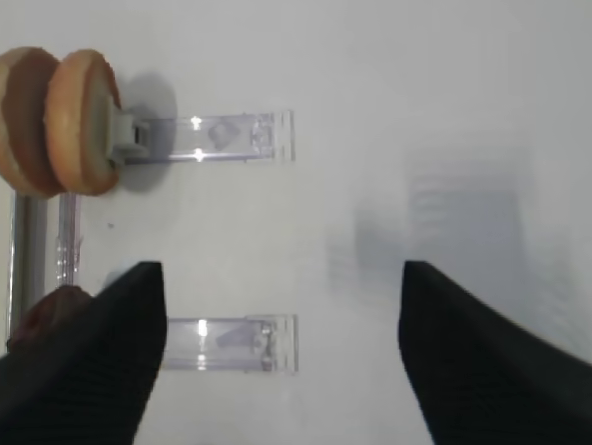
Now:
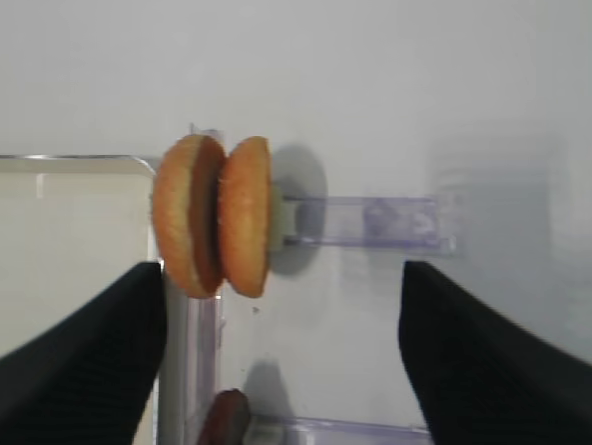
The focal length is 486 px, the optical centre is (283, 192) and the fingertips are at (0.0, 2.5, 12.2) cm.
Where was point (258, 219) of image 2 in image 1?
[73, 111]
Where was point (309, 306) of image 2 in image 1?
[161, 217]
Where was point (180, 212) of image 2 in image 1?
out of view
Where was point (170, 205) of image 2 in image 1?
out of view
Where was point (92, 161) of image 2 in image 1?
out of view
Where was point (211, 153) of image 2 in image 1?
[40, 60]
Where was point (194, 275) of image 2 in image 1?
[14, 164]
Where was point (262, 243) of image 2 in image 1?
[77, 133]
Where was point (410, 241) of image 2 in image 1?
[249, 153]
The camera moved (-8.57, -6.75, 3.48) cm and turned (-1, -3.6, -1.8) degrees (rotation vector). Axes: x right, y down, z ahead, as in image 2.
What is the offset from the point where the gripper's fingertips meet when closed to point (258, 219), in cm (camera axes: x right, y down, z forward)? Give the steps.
Match in image 1: (73, 111)
Lens distortion: small
Corrected for the turn = (73, 111) rotated by (1, 3.6, 1.8) degrees = (110, 98)
Parallax in x = 110 − 258 = -148 px
Pixels from centre = 110 − 283 = -173 px
Depth = (focal length × move right − pixels from centre × move ahead) ÷ parallax = (486 × (-8.57) − (-173) × 3.48) ÷ (-148) = (-4165.02 − (-602.04)) ÷ (-148) = -3562.98 ÷ (-148) = 24.1 cm
Right of the camera = (x − centre x) × depth ÷ focal length = (258 − 283) × 24.1 ÷ 486 = -1.2 cm
Down from the camera = (y − centre y) × depth ÷ focal length = (219 − 192) × 24.1 ÷ 486 = 1.3 cm
Offset = (right, down, depth) − fingertips = (-1.2, 1.3, 24.1) − (0.0, 2.5, 12.2) = (-1.2, -1.2, 11.9) cm
Between the fingers? no
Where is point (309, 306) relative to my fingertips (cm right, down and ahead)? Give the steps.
Match in image 1: (161, 217)
Lens distortion: small
Corrected for the turn = (161, 217) rotated by (1, 3.6, 1.8) degrees = (192, 205)
Parallax in x = 192 − 309 = -117 px
Pixels from centre = 192 − 283 = -91 px
Depth = (focal length × move right − pixels from centre × move ahead) ÷ parallax = (486 × (-8.57) − (-91) × 3.48) ÷ (-117) = (-4165.02 − (-316.68)) ÷ (-117) = -3848.34 ÷ (-117) = 32.9 cm
Right of the camera = (x − centre x) × depth ÷ focal length = (309 − 283) × 32.9 ÷ 486 = 1.8 cm
Down from the camera = (y − centre y) × depth ÷ focal length = (306 − 192) × 32.9 ÷ 486 = 7.7 cm
Offset = (right, down, depth) − fingertips = (1.8, 7.7, 32.9) − (0.0, 2.5, 12.2) = (1.8, 5.2, 20.7) cm
Between the fingers? no
